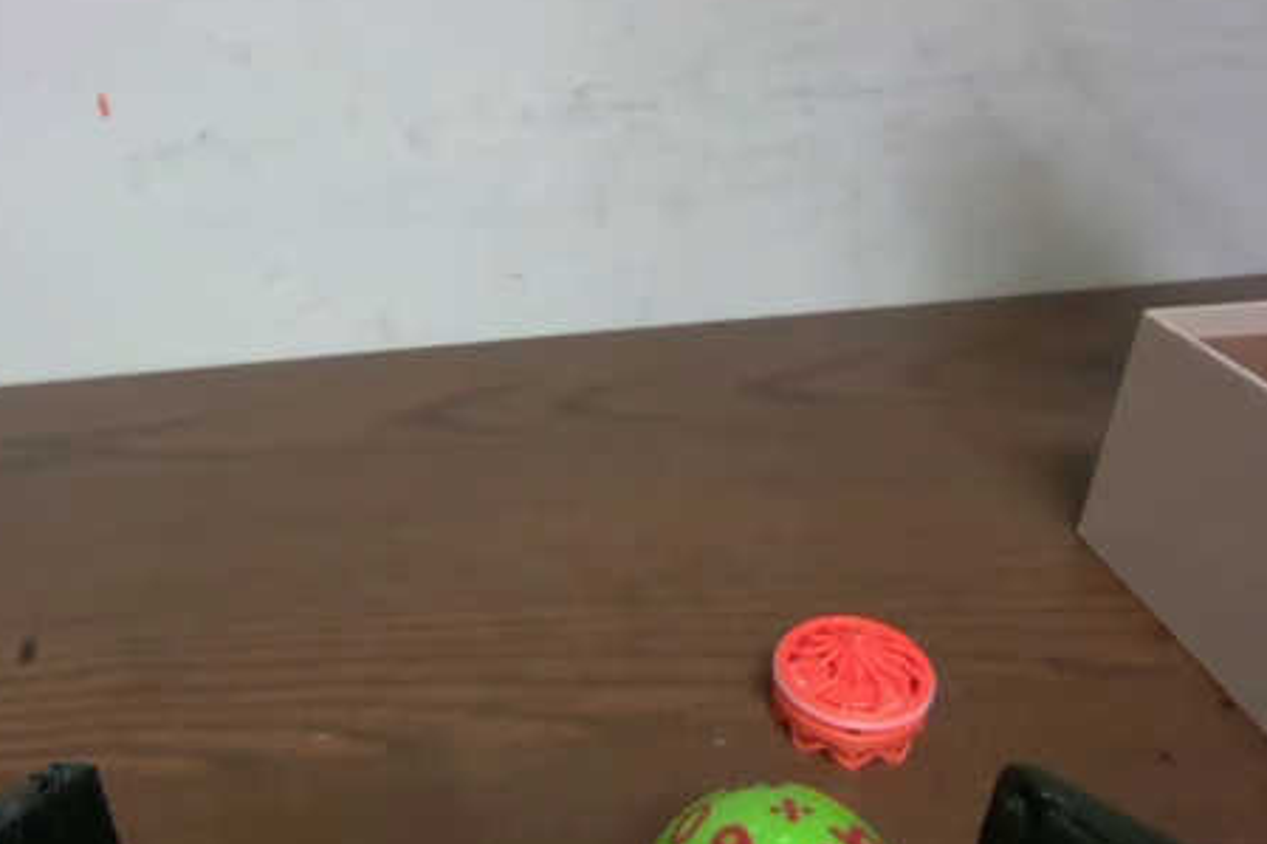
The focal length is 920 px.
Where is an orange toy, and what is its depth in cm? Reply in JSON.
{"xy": [850, 670], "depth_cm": 30.3}
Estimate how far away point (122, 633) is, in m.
0.39
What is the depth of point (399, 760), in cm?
31.6
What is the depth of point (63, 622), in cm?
39.4
